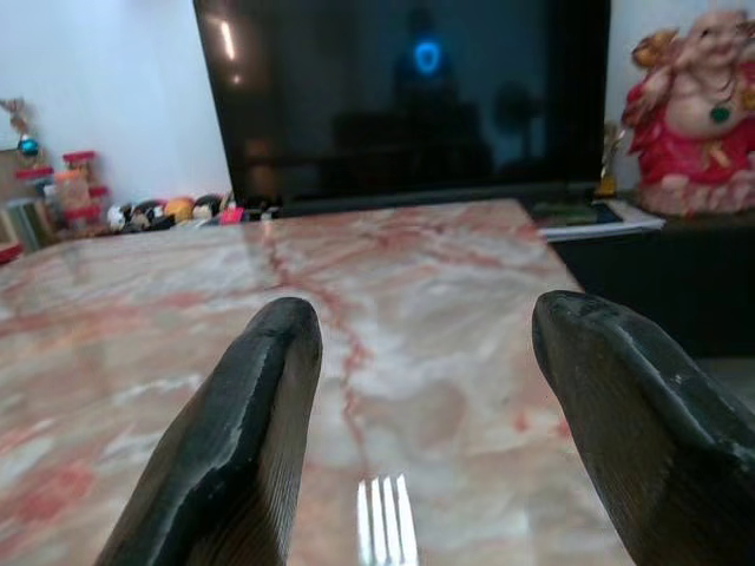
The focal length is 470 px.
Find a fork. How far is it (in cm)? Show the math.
Location: (387, 519)
Edge pixels: (358, 522), (412, 519)
Apparent size = √((412 − 358)² + (522 − 519)²) = 54 px
True size ≈ 2.6 cm
Distance = focal length × true size / apparent size = 470 × 2.6 / 54 = 22.6 cm
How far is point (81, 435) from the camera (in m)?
0.318
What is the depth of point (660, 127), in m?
1.204
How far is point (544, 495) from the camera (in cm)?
22.8
